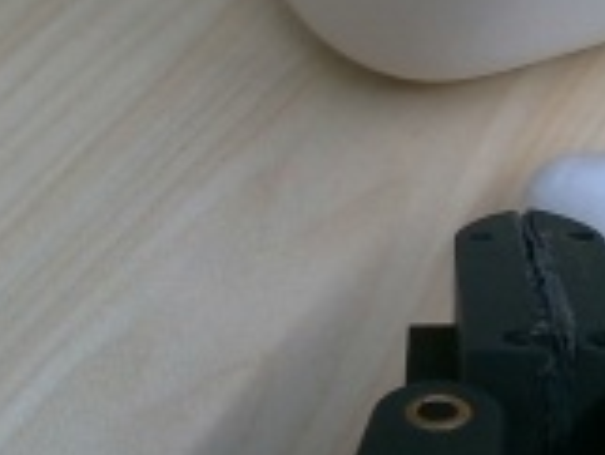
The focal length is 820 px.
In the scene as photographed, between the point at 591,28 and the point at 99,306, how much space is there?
0.343ft

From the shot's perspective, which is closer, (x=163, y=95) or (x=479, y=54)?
(x=479, y=54)

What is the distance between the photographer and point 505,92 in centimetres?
16.5

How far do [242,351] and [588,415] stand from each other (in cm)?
8.3

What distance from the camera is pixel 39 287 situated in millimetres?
157

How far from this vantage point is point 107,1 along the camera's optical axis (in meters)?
0.18

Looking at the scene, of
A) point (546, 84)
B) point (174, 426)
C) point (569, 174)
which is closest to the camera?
point (569, 174)

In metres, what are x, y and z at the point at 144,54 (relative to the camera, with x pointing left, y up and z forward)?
(0.031, 0.035, 0.175)

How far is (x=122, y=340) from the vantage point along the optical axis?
152mm

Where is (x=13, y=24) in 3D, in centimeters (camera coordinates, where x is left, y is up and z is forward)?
(5.8, 4.2, 18.0)

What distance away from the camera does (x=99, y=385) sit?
0.15 meters

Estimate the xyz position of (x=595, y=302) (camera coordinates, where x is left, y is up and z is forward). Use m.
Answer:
(-0.031, -0.008, 0.082)

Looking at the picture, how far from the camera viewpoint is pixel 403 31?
14.4 cm

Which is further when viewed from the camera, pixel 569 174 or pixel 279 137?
pixel 279 137

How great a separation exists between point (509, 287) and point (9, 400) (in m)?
0.10

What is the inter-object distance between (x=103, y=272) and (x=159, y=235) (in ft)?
0.04

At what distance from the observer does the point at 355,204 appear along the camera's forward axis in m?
0.16

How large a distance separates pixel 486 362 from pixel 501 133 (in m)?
0.09

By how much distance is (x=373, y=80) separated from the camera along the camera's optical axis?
16.8 centimetres

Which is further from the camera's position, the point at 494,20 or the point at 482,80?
the point at 482,80

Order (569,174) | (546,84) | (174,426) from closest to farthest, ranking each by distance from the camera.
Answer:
(569,174)
(174,426)
(546,84)

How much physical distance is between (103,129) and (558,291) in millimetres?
109

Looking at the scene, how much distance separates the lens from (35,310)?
0.509 feet
